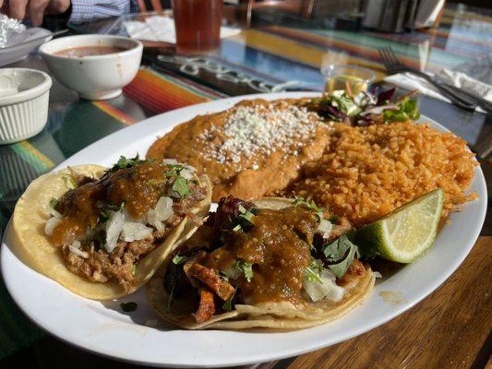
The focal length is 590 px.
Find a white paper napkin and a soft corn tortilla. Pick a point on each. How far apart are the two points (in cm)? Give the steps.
White paper napkin: at (162, 29), depth ≈ 81.4 cm
Soft corn tortilla: at (260, 310), depth ≈ 33.9 cm
Difference in the image plane ≈ 31.2 cm
Depth difference = 81.4 − 33.9 = 47.5 cm
Distance = √(difference in the image plane² + depth difference²) = √(31.2² + 47.5²) = 56.8 cm
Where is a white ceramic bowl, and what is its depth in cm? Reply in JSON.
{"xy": [94, 66], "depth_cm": 56.1}
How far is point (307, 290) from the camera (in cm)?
35.6
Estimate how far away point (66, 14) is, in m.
0.842
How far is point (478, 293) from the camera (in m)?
0.399
